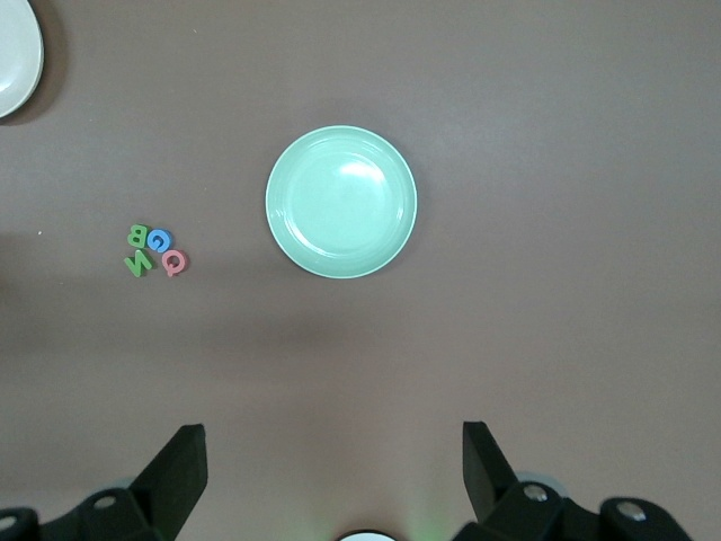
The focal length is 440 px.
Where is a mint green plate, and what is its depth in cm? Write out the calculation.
Position in the image: (341, 202)
Edge pixels: (341, 126), (341, 277)
Size in the image = 277 - 126 = 151 px
Real size ≈ 19.8 cm
Distance = focal length * real size / size in the image = 440 * 19.8 / 151 = 57.7 cm
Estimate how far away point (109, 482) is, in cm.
68.3
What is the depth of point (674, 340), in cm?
62.0
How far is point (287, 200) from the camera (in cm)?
58.8
